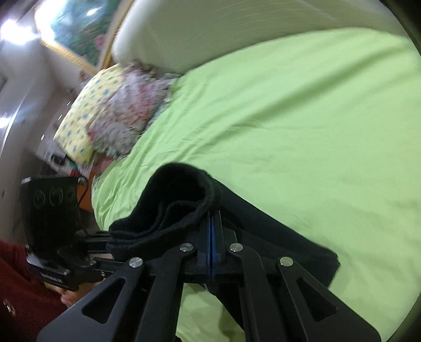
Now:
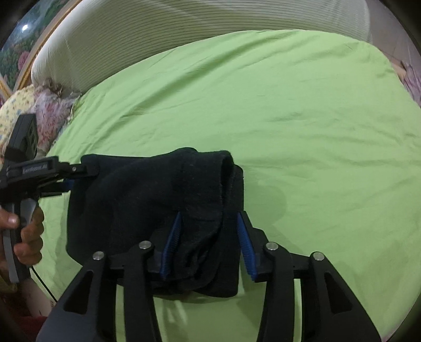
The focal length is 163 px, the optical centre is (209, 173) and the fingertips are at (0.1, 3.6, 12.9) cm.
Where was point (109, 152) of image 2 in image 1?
[215, 165]
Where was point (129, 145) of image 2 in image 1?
[240, 166]
